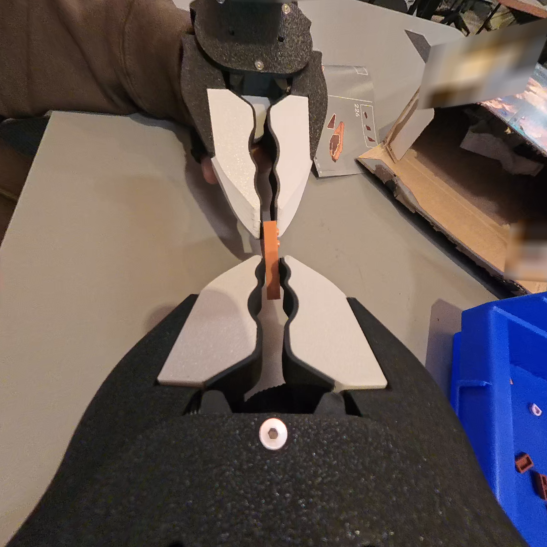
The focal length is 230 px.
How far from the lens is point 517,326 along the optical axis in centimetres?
17.9

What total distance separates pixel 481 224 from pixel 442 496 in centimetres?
35.1

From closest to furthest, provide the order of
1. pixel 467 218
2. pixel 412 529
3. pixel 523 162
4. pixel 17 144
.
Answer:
pixel 412 529 → pixel 17 144 → pixel 467 218 → pixel 523 162

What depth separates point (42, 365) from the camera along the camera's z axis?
0.15 meters

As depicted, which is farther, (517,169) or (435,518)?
(517,169)

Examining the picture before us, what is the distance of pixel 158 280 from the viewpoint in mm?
184

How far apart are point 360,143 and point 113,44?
0.27 m

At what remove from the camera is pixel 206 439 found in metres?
0.05

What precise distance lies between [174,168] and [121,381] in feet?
0.73

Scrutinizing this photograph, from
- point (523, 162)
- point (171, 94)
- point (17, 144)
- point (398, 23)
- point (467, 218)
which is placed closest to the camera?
point (171, 94)

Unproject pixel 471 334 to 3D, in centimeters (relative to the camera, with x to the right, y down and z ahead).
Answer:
(15.6, 4.7, 18.2)

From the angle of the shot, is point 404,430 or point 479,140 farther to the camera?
point 479,140

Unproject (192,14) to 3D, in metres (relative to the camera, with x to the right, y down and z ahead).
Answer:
(-0.049, -0.158, 0.140)

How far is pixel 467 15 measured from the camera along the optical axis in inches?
126.93

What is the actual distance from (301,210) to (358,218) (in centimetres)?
6.7

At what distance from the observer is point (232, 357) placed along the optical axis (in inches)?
2.76

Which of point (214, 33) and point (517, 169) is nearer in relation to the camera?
point (214, 33)

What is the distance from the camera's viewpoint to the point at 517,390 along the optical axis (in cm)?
20.7

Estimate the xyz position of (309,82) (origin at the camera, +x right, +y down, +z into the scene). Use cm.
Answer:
(2.3, -12.6, 15.1)

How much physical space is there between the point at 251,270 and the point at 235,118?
0.325ft

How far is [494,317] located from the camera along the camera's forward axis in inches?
6.84

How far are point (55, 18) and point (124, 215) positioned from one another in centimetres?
16.5

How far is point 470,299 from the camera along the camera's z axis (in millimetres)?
243
